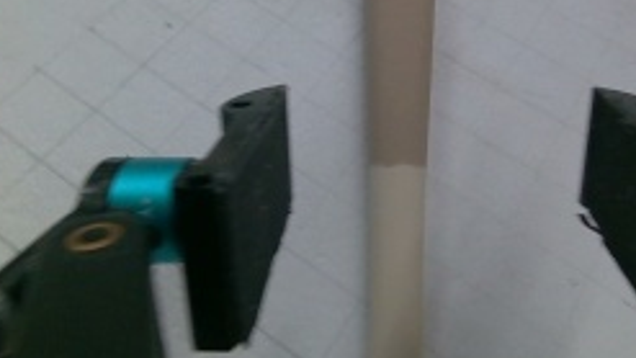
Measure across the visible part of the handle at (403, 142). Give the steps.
True span: about 1.7 cm
Endpoints: (366, 142), (426, 142)
Apparent span = 426 - 366 = 60 px
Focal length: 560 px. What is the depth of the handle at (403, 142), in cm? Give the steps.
Distance = focal length * true span / apparent span = 560 * 1.7 / 60 = 15.9 cm
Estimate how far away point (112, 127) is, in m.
0.162
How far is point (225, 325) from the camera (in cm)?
7.2
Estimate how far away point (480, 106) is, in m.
0.175
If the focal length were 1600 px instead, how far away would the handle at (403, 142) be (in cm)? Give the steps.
Distance = focal length * true span / apparent span = 1600 * 1.7 / 60 = 45.3 cm
